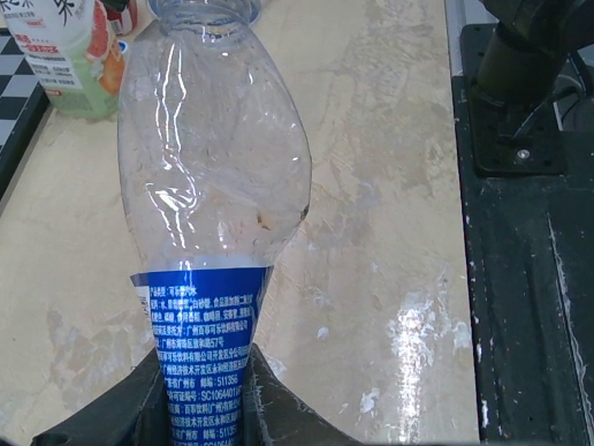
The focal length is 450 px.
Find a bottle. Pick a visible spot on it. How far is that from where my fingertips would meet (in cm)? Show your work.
Where the fingertips would meet: pixel (209, 352), depth ≈ 14.8 cm
Bottle: pixel (67, 40), depth ≈ 40.4 cm
Forward = object depth - fingertip depth = 40.4 - 14.8 = 25.6 cm
Right of the fingertips ≈ -14.4 cm
Down from the fingertips ≈ -24.0 cm
Total distance = sqrt(forward^2 + right^2 + down^2) = sqrt(25.6^2 + (-14.4)^2 + (-24.0)^2) = 37.9 cm
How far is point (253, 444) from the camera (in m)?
0.083
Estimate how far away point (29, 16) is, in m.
0.383
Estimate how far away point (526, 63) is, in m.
0.365
